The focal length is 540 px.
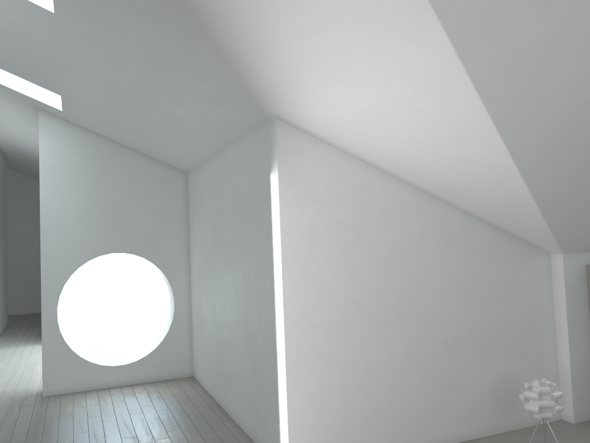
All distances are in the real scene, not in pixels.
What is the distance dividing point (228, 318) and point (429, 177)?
243 centimetres

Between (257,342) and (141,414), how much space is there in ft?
6.15

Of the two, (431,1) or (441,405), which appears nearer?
(431,1)

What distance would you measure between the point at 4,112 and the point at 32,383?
11.9 ft

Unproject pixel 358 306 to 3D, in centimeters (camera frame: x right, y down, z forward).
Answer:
(49, 65, 416)

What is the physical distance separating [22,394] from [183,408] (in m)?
2.20

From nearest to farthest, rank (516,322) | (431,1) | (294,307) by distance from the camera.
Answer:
(431,1)
(294,307)
(516,322)

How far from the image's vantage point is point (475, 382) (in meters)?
4.54

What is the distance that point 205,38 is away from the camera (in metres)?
3.15

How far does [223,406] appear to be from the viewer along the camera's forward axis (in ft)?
18.3

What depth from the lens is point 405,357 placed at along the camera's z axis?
14.1 ft

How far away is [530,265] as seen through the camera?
4829 millimetres

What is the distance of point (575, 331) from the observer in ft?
15.8

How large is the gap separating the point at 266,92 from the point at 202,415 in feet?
11.1

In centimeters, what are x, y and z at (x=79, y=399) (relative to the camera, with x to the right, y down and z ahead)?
(-241, 200, 615)

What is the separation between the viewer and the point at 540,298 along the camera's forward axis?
485cm

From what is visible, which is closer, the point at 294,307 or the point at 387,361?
the point at 294,307

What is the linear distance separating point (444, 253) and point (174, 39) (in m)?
2.68

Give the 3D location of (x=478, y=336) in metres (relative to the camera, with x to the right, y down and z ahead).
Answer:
(1.54, 0.96, 4.58)

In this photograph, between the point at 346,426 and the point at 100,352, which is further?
the point at 100,352

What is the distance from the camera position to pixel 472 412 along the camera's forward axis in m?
4.52

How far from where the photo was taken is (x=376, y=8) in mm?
2318

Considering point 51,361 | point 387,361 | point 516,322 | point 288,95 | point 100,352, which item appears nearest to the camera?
point 288,95
